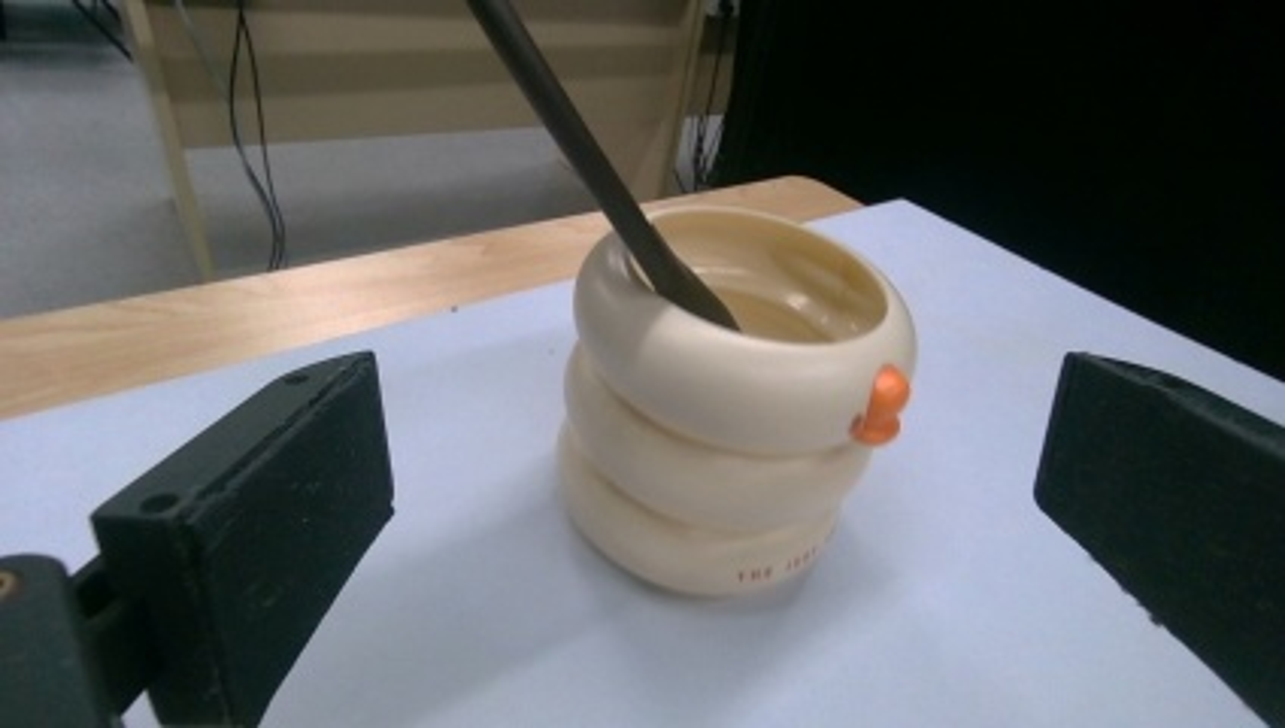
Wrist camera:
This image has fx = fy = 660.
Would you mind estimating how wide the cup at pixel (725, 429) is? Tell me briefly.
4 inches, roughly.
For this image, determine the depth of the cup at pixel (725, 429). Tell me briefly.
About 7 inches.
